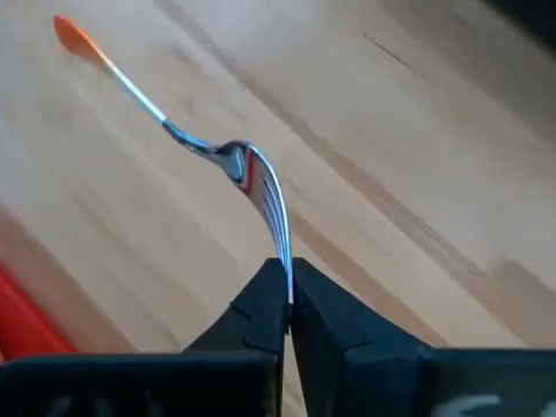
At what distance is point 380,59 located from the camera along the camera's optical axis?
0.602 ft

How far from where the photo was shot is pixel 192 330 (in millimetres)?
273

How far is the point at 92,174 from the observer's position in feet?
0.891

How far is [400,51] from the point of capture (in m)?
0.180

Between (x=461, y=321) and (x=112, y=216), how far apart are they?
0.237 meters

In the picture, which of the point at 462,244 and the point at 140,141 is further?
the point at 140,141

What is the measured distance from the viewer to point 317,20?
0.189m

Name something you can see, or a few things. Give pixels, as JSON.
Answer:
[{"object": "fork", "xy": [248, 174]}]

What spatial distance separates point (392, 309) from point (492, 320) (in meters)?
0.048

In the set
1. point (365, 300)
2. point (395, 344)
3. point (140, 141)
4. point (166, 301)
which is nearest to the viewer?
point (395, 344)

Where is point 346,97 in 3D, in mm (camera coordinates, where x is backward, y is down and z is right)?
(-194, -56, 35)

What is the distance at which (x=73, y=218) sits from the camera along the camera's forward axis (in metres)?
0.291

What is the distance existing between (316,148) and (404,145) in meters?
0.045

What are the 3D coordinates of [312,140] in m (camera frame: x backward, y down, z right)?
(-0.206, -0.037, 0.018)

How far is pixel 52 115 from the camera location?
272 millimetres

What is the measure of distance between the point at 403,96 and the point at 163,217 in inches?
6.61

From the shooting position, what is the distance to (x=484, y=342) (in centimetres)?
20.0

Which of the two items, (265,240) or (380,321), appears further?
(265,240)
